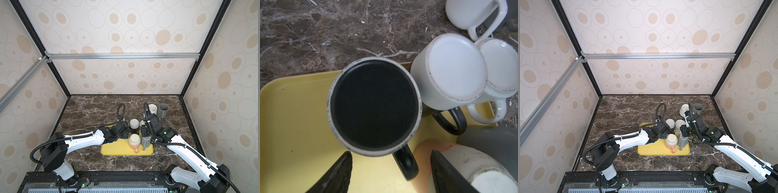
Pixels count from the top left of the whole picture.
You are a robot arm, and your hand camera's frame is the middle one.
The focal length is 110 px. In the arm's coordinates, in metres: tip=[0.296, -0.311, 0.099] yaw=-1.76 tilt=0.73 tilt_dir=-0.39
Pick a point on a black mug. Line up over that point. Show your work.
Black mug: at (374, 107)
Spot straight below the gripper: (389, 157)
Error right in the image ~ -0.015 m
Error up in the image ~ 0.041 m
Image right, in the arm's axes = (cos(yaw), sin(yaw)) = (cos(-1.76), sin(-1.76)) = (-0.188, -0.982)
Image up, in the arm's axes = (-sin(yaw), cos(yaw)) = (0.982, -0.188)
Move = error right * image right + error up * image up = -0.015 * (-0.188, -0.982) + 0.041 * (0.982, -0.188) = (0.043, 0.007) m
New position = tip + move = (0.296, -0.311) + (0.043, 0.007) = (0.339, -0.304) m
Distance to move = sqrt(0.043**2 + 0.007**2) = 0.044 m
Lined up already (within 0.02 m)? 0.044 >= 0.02, so no
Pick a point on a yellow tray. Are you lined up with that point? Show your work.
Yellow tray: at (288, 117)
Spot straight below the gripper: (389, 157)
Error right in the image ~ -0.139 m
Error up in the image ~ 0.040 m
Image right, in the arm's axes = (cos(yaw), sin(yaw)) = (cos(-1.76), sin(-1.76)) = (-0.188, -0.982)
Image up, in the arm's axes = (-sin(yaw), cos(yaw)) = (0.982, -0.188)
Move = error right * image right + error up * image up = -0.139 * (-0.188, -0.982) + 0.040 * (0.982, -0.188) = (0.065, 0.129) m
New position = tip + move = (0.296, -0.311) + (0.065, 0.129) = (0.361, -0.182) m
Distance to move = sqrt(0.065**2 + 0.129**2) = 0.144 m
Lined up (within 0.02 m)? 0.144 >= 0.02, so no
